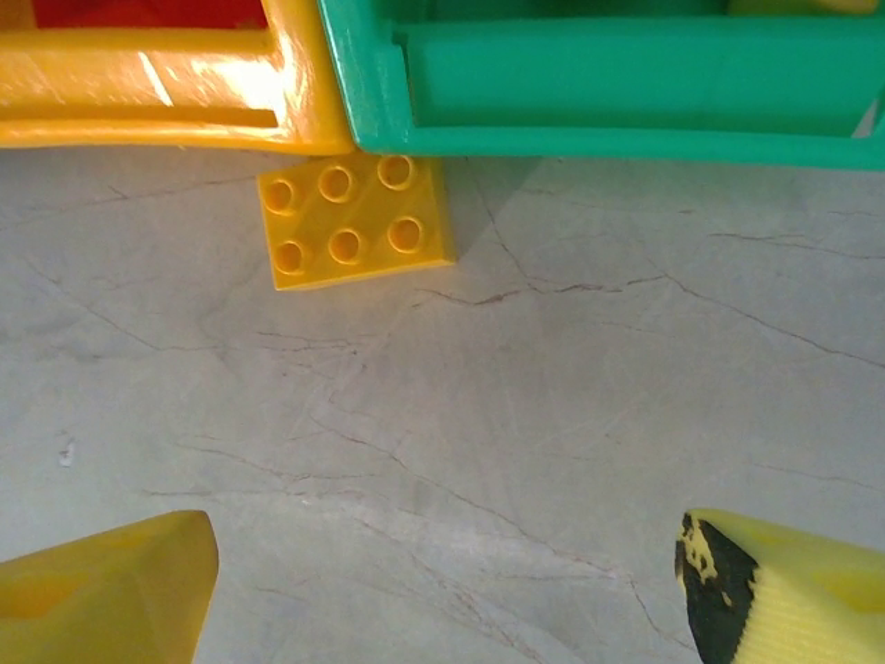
Input: Suppose a sheet of paper hides the photo's right half. Would most of the green bin at (622, 83) be hidden?
Output: yes
Input: In a 1x2 grid whose cells are indexed by increasing x, which cell contains the green bin at (622, 83), column 0 or column 1?
Output: column 1
